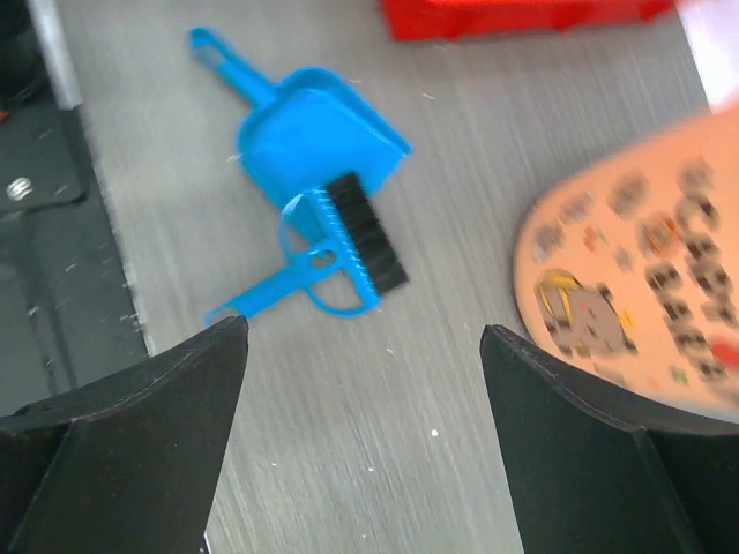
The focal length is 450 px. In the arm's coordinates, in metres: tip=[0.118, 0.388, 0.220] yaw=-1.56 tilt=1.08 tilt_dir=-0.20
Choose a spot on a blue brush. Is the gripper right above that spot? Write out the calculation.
Blue brush: at (355, 242)
Going straight down, the gripper lands at: (265, 341)
Error right in the image ≈ 0.063 m
Error up in the image ≈ 0.077 m
Image right, in the arm's axes = (cos(yaw), sin(yaw)) = (cos(-1.56), sin(-1.56)) = (0.011, -1.000)
Image up, in the arm's axes = (-sin(yaw), cos(yaw)) = (1.000, 0.011)
Move = error right × image right + error up × image up = 0.063 × (0.011, -1.000) + 0.077 × (1.000, 0.011) = (0.078, -0.062) m
Target = tip + move = (0.118, 0.388) + (0.078, -0.062) = (0.196, 0.326) m
Distance to move = √(0.078² + (-0.062)²) = 0.100 m
Lined up (within 0.02 m)? 0.100 ≥ 0.02, so no
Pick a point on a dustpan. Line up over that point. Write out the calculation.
Dustpan: at (308, 132)
Going straight down, the gripper lands at: (265, 341)
Error right in the image ≈ 0.026 m
Error up in the image ≈ 0.170 m
Image right, in the arm's axes = (cos(yaw), sin(yaw)) = (cos(-1.56), sin(-1.56)) = (0.011, -1.000)
Image up, in the arm's axes = (-sin(yaw), cos(yaw)) = (1.000, 0.011)
Move = error right × image right + error up × image up = 0.026 × (0.011, -1.000) + 0.170 × (1.000, 0.011) = (0.170, -0.024) m
Target = tip + move = (0.118, 0.388) + (0.170, -0.024) = (0.288, 0.364) m
Distance to move = √(0.170² + (-0.024)²) = 0.172 m
Lined up to begin with (within 0.02 m)? 0.172 ≥ 0.02, so no
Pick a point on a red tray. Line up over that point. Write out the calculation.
Red tray: at (413, 20)
Going straight down, the gripper lands at: (265, 341)
Error right in the image ≈ 0.106 m
Error up in the image ≈ 0.274 m
Image right, in the arm's axes = (cos(yaw), sin(yaw)) = (cos(-1.56), sin(-1.56)) = (0.011, -1.000)
Image up, in the arm's axes = (-sin(yaw), cos(yaw)) = (1.000, 0.011)
Move = error right × image right + error up × image up = 0.106 × (0.011, -1.000) + 0.274 × (1.000, 0.011) = (0.275, -0.103) m
Target = tip + move = (0.118, 0.388) + (0.275, -0.103) = (0.393, 0.285) m
Distance to move = √(0.275² + (-0.103)²) = 0.294 m
Lined up to begin with (within 0.02 m)? 0.294 ≥ 0.02, so no
